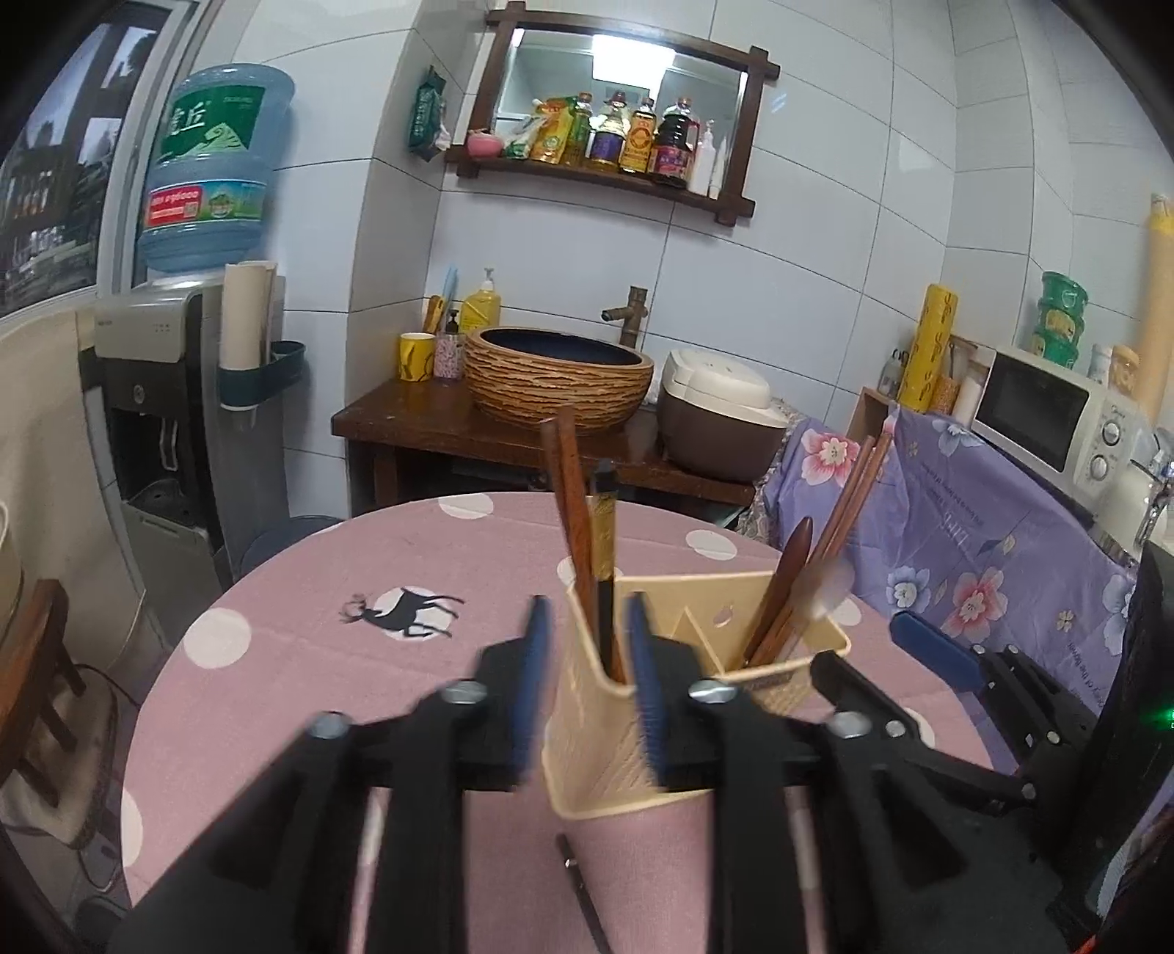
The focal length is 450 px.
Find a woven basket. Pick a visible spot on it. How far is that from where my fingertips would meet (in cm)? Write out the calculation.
Where the fingertips would meet: pixel (587, 609), depth ~ 13.1 cm
Woven basket: pixel (523, 389), depth ~ 74.6 cm
Forward = object depth - fingertip depth = 74.6 - 13.1 = 61.5 cm
Right of the fingertips ~ -11.0 cm
Down from the fingertips ~ -21.0 cm
Distance = sqrt(forward**2 + right**2 + down**2) = sqrt(61.5**2 + (-11.0)**2 + (-21.0)**2) = 65.9 cm
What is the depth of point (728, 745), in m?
0.07
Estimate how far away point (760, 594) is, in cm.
25.3
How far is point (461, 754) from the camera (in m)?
0.07
